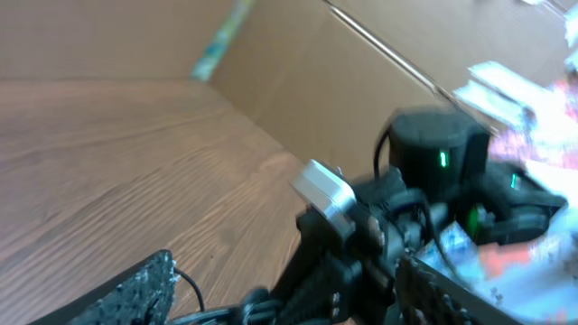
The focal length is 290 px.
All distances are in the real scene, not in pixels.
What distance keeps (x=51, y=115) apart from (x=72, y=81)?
0.419ft

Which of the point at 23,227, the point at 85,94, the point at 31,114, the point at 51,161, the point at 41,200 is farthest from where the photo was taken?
the point at 85,94

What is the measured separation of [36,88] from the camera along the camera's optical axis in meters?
0.488

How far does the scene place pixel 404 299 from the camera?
0.296 ft

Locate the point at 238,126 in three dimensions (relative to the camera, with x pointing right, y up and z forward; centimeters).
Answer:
(-15.5, 10.9, 89.2)

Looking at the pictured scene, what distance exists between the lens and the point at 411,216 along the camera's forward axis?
0.794ft

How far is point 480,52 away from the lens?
0.774 m

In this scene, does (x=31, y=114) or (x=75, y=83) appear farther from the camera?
(x=75, y=83)

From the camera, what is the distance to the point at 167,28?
70.2cm

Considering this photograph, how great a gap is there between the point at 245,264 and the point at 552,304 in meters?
0.415

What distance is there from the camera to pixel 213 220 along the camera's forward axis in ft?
1.703

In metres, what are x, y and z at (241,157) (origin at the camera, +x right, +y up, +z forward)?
(-0.124, 0.014, 0.757)

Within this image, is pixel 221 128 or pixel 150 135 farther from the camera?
pixel 221 128

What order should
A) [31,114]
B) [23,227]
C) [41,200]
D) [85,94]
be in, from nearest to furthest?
[23,227]
[41,200]
[31,114]
[85,94]

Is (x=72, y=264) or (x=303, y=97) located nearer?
(x=72, y=264)

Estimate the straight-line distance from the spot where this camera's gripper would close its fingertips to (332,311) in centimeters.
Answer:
15.1

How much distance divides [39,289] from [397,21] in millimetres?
913

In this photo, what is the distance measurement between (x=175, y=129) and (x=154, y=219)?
27.7 centimetres

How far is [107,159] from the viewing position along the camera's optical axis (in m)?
0.471

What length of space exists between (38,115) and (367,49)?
30.41 inches

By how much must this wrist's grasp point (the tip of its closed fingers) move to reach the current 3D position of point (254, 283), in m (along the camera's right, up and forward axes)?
(-0.056, -0.159, 0.374)

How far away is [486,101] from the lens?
80.3 cm

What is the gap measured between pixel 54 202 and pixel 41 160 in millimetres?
77

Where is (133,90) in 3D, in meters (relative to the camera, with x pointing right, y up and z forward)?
(-0.361, 0.166, 0.672)

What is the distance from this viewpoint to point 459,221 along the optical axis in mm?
271

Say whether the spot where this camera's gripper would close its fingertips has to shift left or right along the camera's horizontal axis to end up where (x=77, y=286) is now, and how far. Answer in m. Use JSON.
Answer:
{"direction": "left", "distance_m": 0.228}

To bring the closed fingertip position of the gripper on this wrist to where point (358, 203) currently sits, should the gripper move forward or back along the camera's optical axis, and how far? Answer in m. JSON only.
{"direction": "forward", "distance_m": 0.088}
